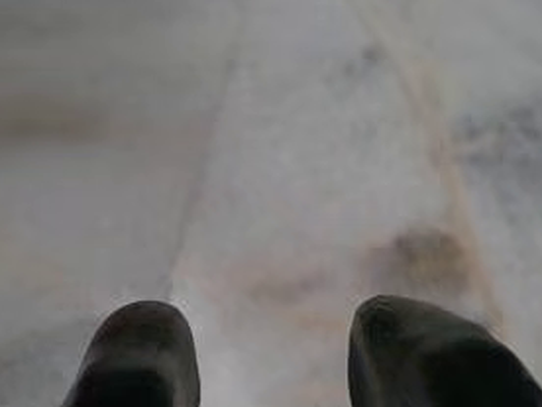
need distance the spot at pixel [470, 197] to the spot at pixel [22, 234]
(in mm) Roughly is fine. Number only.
396
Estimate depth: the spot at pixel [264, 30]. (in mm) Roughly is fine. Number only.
748
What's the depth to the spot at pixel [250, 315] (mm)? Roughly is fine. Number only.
668
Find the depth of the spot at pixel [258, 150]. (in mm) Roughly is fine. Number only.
711
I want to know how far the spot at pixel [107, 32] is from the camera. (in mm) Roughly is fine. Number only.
732
